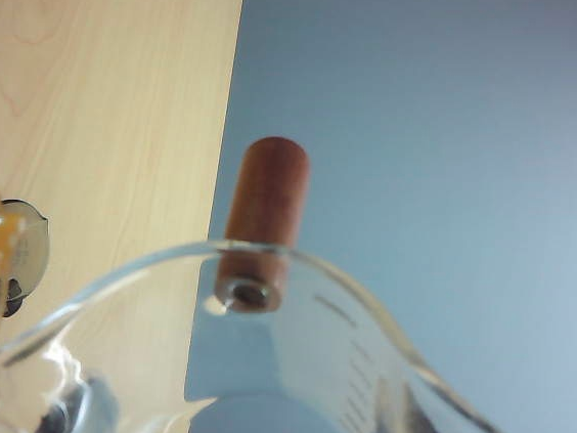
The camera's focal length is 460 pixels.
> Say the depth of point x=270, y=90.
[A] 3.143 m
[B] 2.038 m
B
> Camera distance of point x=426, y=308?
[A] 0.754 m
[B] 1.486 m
B
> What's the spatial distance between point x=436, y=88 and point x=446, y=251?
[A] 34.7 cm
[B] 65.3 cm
B
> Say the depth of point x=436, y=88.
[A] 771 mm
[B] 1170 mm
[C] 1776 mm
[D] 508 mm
C
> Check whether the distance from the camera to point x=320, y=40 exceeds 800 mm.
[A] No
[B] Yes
B
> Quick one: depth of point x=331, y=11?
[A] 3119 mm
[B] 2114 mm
B
